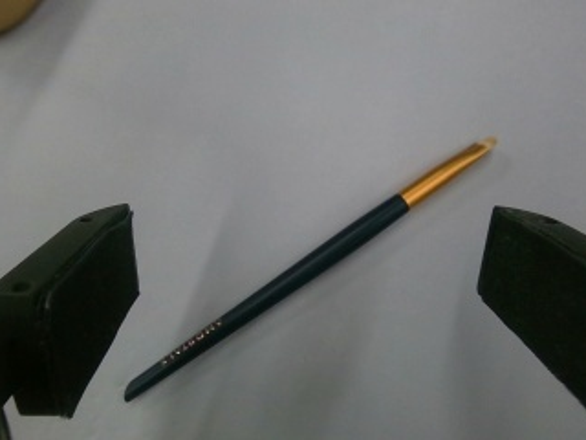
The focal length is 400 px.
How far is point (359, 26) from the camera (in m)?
0.162
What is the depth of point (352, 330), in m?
0.132
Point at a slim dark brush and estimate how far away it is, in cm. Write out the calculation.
Location: (292, 279)
Endpoints: (125, 398), (489, 140)
Apparent span = sqrt((489 - 125)^2 + (398 - 140)^2) = 446 px
Physical span ≈ 15.4 cm
Distance from the camera = focal length * physical span / apparent span = 400 * 15.4 / 446 = 13.8 cm
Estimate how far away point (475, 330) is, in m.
0.130
